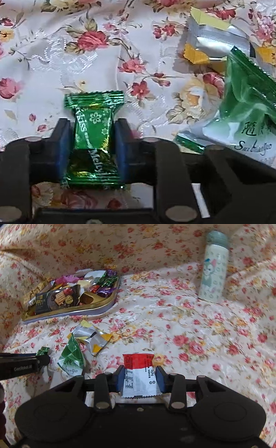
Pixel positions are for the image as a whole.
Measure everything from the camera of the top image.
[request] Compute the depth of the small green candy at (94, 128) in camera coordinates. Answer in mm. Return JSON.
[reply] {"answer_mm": 147}
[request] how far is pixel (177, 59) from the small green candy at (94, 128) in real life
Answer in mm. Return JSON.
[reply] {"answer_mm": 84}
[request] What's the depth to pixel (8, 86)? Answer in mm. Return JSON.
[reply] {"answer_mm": 169}
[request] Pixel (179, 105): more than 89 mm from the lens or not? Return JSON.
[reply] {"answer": true}
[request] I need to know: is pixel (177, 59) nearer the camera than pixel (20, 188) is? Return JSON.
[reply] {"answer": false}
